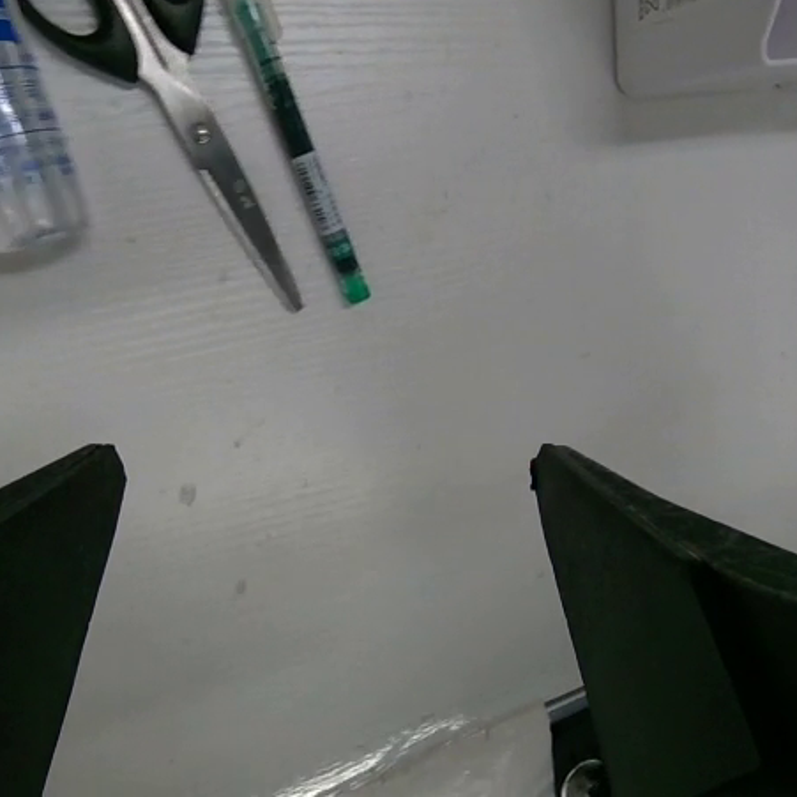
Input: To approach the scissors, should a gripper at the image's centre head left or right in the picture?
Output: left
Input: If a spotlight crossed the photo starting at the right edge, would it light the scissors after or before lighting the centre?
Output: after
